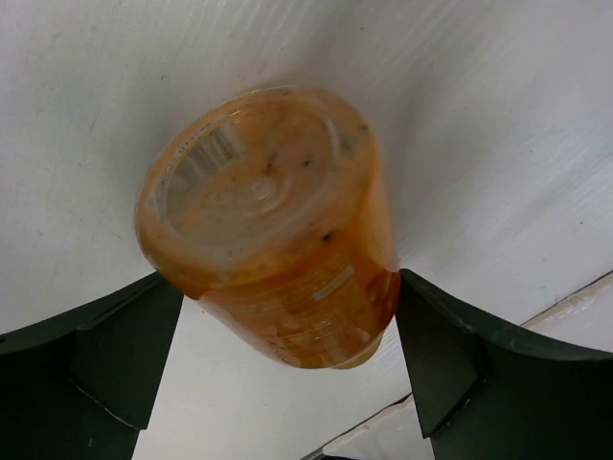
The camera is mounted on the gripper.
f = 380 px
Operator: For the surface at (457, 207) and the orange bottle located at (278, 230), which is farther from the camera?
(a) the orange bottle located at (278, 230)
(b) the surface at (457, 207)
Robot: b
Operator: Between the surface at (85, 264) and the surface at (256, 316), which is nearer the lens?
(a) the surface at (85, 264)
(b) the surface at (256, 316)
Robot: b
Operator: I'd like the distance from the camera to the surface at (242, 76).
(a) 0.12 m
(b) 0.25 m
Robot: a
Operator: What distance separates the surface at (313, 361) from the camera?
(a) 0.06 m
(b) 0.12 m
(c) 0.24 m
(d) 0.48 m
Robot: b
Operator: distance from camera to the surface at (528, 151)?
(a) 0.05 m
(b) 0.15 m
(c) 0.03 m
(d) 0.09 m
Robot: b
